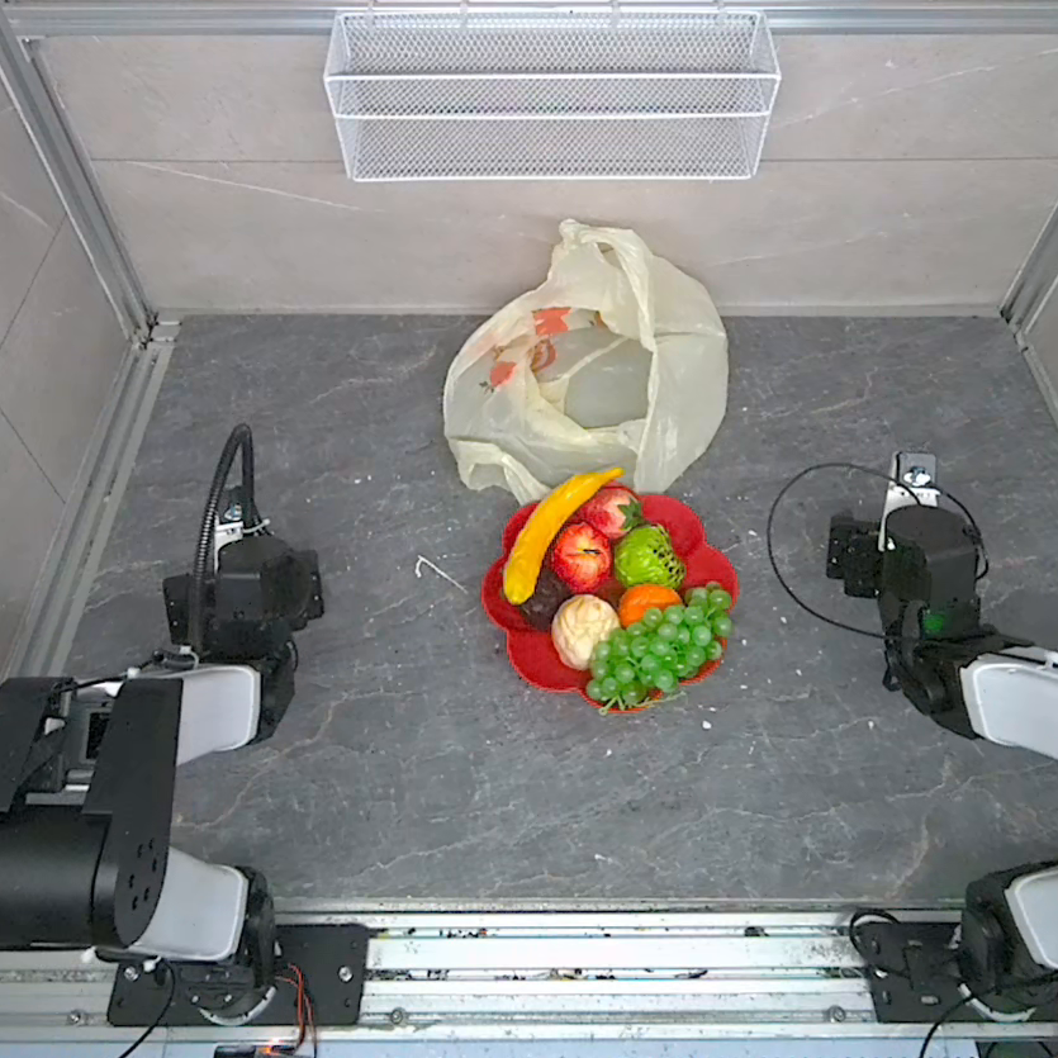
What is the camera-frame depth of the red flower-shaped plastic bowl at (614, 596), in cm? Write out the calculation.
Real size ≈ 23.7 cm
Opposite edges: (497, 554), (731, 638)
Size in the image = √((731 − 497)² + (638 − 554)²) = 249 px
Focal length ≈ 920 px
Depth = focal length × real size / size in the image = 920 × 23.7 / 249 = 87.6 cm
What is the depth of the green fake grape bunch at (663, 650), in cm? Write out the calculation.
Real size ≈ 16.4 cm
Opposite edges: (589, 693), (737, 608)
Size in the image = √((737 − 589)² + (693 − 608)²) = 171 px
Depth = focal length × real size / size in the image = 920 × 16.4 / 171 = 88.2 cm
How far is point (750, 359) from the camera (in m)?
1.188
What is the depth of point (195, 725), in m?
0.583
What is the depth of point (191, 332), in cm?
122.1
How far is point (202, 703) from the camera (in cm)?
59.5
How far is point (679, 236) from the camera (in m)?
1.175
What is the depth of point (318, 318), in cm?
122.1
